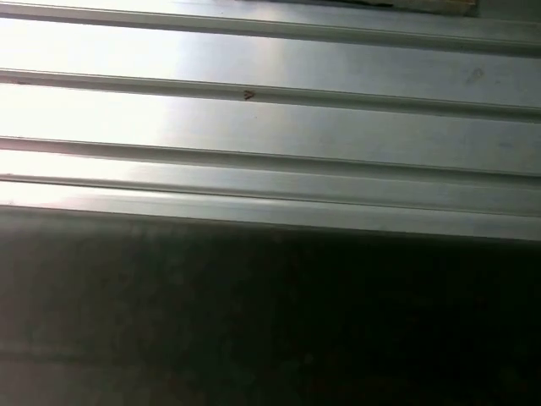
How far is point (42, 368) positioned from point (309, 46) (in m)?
0.226

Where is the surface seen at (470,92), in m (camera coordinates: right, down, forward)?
(0.119, -0.068, 0.196)

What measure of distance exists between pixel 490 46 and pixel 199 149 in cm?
18.4

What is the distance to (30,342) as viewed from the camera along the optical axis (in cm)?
16.7

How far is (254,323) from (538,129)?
19.7 centimetres

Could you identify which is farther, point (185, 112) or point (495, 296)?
point (185, 112)

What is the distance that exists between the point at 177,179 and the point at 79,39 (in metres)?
0.103

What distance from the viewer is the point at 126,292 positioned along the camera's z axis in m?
0.171

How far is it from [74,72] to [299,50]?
132 mm

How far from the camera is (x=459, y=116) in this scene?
0.646 ft

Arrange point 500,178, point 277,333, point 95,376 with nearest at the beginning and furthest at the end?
1. point 277,333
2. point 95,376
3. point 500,178

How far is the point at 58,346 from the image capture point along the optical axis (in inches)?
6.60

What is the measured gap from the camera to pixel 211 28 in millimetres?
199

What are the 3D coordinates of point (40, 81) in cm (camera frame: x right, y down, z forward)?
(-13.4, -7.4, 19.5)

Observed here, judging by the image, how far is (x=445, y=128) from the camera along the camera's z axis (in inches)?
7.64

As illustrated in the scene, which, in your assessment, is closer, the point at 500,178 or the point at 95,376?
the point at 95,376

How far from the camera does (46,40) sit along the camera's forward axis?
19.5cm

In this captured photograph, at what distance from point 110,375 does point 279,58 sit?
0.640 feet

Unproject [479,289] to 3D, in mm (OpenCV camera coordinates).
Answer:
(87, 34, 136)

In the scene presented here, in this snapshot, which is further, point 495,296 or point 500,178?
point 500,178

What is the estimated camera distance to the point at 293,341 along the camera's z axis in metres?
0.133

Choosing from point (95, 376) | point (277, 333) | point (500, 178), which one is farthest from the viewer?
point (500, 178)

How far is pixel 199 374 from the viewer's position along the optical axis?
0.132 m
